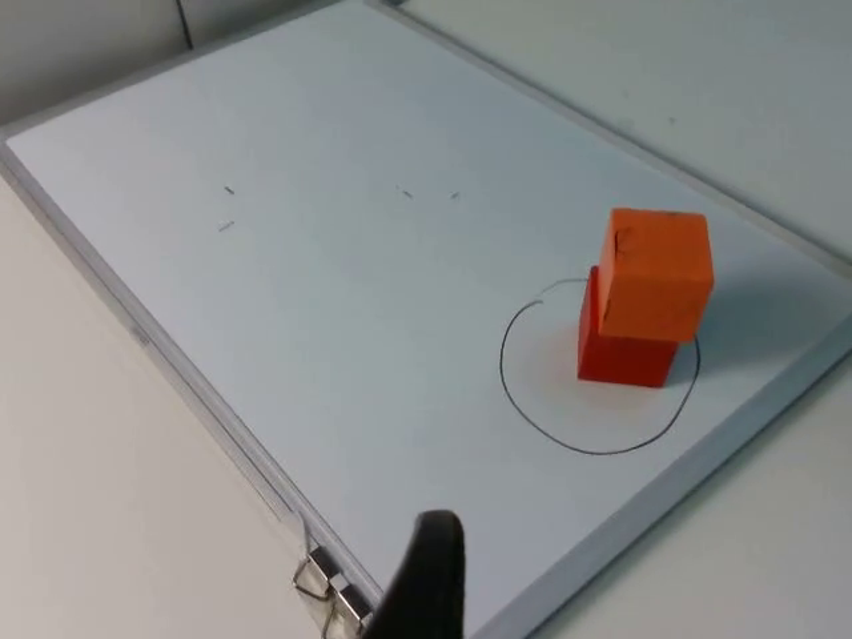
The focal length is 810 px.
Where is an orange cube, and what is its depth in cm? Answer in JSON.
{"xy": [655, 276], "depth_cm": 41.0}
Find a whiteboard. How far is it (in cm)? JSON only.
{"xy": [329, 205], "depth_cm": 61.3}
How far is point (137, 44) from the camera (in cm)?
76.4
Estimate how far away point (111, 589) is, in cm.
42.5
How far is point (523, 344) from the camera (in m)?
0.514
